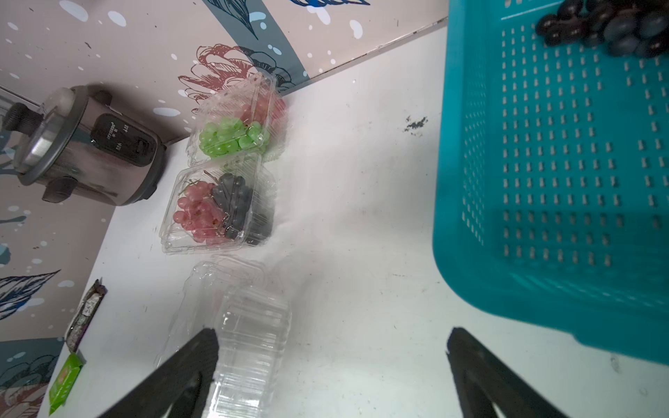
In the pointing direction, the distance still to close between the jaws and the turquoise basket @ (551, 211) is 0.118 m.
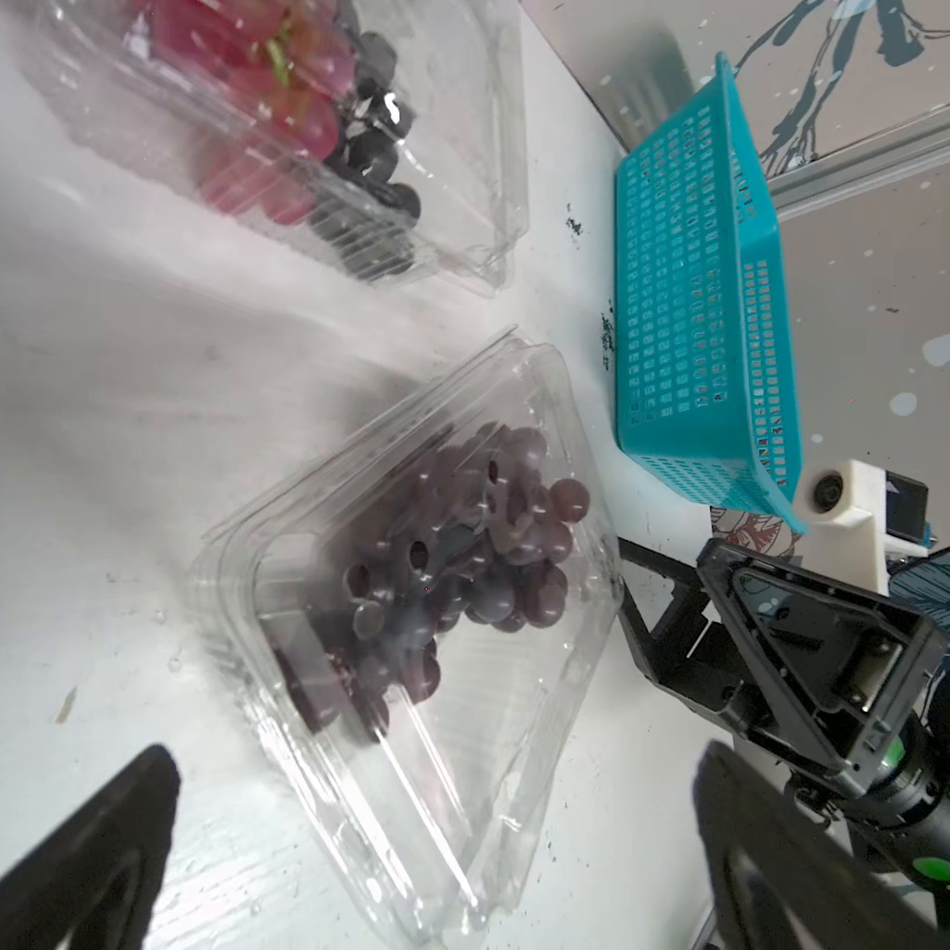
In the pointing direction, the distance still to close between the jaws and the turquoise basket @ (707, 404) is 0.300 m.
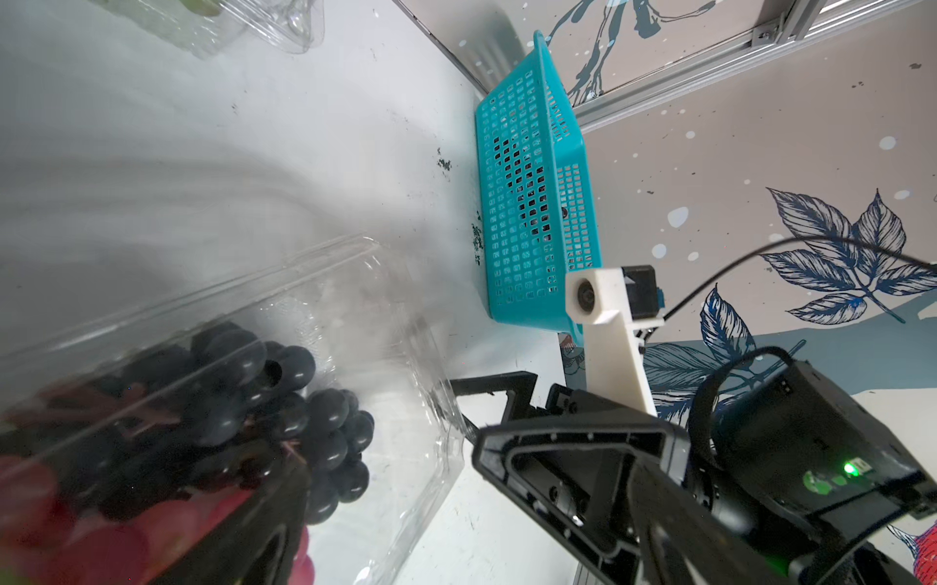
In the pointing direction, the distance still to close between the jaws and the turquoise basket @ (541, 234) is 0.272 m.
